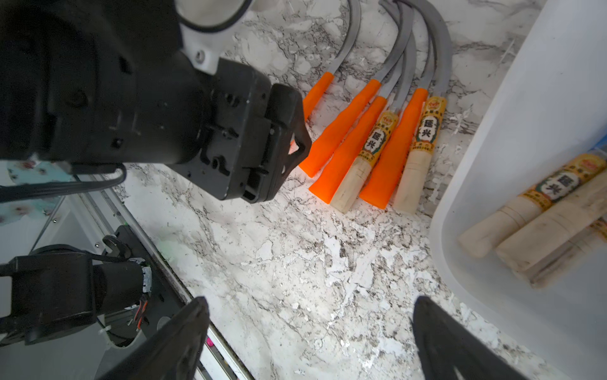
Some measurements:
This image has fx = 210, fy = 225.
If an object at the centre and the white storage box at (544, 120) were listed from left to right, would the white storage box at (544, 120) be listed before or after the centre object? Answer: after
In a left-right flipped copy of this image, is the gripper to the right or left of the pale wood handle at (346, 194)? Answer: right
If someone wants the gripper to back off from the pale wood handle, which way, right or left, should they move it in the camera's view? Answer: left
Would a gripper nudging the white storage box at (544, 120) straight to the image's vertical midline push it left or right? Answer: left
